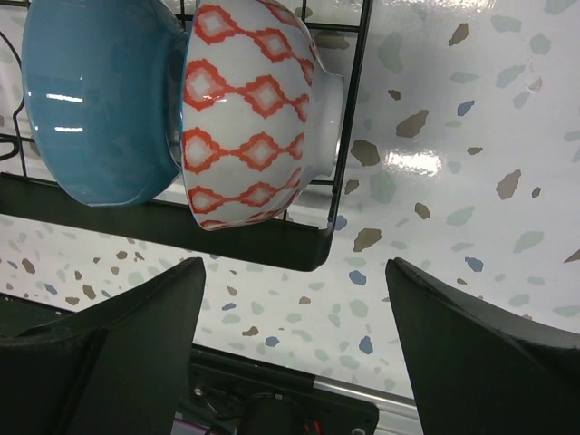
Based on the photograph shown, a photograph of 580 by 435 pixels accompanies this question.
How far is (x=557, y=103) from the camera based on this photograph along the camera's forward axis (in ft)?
0.665

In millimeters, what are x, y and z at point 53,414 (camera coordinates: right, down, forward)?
(-44, 34, 63)

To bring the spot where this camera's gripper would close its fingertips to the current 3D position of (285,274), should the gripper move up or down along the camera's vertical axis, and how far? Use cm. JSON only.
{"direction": "down", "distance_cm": 2.5}

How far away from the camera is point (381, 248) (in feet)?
0.887

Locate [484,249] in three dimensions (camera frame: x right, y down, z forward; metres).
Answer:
(0.134, 0.019, 0.253)

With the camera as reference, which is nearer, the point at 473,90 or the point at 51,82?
the point at 51,82

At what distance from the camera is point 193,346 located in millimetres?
371

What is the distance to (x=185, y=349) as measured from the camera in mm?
129

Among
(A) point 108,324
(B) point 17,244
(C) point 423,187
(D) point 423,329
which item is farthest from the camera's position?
(B) point 17,244

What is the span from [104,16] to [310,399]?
346 millimetres

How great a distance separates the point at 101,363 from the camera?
0.247 feet

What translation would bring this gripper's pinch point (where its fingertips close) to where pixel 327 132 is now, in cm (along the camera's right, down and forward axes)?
(1.5, -5.7, 0.5)

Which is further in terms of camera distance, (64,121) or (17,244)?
(17,244)

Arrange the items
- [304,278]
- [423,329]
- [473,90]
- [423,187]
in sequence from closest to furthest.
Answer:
[423,329] → [473,90] → [423,187] → [304,278]

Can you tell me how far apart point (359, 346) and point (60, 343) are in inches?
11.41

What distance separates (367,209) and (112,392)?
0.207 m

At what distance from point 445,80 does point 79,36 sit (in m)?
0.187

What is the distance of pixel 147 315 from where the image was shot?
0.318 ft

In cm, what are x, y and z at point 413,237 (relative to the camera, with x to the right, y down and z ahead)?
(8.5, 1.1, 26.1)

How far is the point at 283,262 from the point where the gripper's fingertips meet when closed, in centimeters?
6.4

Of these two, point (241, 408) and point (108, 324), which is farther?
point (241, 408)

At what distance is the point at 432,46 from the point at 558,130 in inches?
3.56

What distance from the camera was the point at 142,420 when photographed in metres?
0.095

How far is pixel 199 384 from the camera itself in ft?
1.234

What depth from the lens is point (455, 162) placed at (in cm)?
23.0

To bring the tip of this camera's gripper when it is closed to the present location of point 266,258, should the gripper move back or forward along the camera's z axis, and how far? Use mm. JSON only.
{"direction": "forward", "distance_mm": 66}

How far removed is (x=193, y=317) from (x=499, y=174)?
204 millimetres
